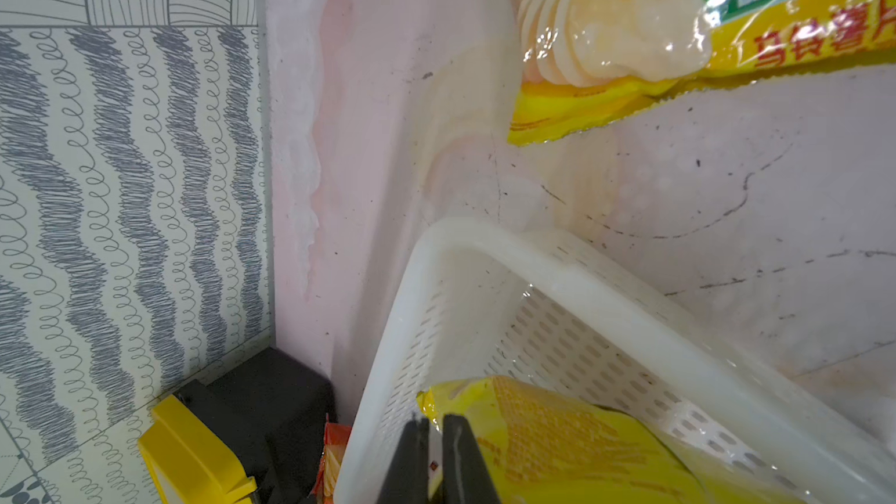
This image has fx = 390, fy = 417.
Must the jaws be moved left so they line up with the white basket at (523, 306)?
Answer:
no
Looking down the gripper's axis, how far ahead of the tips is the white basket at (523, 306)? (Unit: inches)
Answer:
6.4
